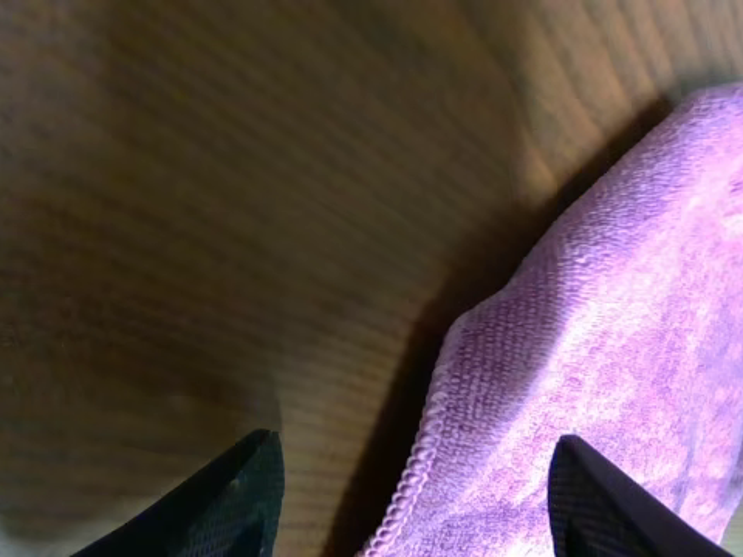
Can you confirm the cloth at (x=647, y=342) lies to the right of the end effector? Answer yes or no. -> yes
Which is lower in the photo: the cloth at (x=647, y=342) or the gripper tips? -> the gripper tips
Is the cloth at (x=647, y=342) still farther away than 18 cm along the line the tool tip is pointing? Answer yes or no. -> no
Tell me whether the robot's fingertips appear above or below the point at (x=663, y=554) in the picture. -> above
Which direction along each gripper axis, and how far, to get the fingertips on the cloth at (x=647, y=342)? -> 8.6 cm to the right, 2.9 cm down, 8.3 cm forward
